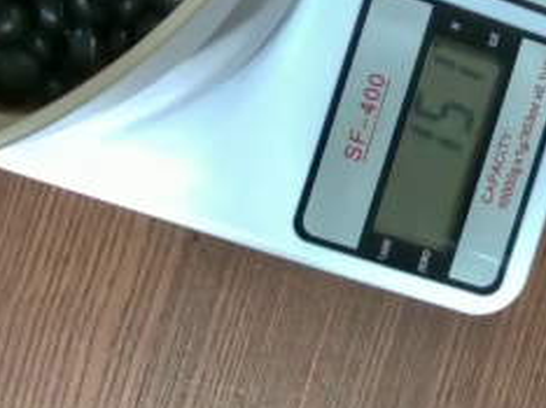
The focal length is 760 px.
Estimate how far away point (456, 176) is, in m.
0.19
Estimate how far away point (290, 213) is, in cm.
18.8
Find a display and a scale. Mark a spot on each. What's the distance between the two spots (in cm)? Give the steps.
Display: pixel (451, 113), depth ≈ 19.1 cm
Scale: pixel (348, 143), depth ≈ 18.8 cm
Gap across the image ≈ 2.7 cm
Depth gap = 19.1 - 18.8 = 0.3 cm
Distance = sqrt(gap across the image^2 + depth gap^2) = sqrt(2.7^2 + 0.3^2) = 2.7 cm
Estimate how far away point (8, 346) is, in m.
0.21
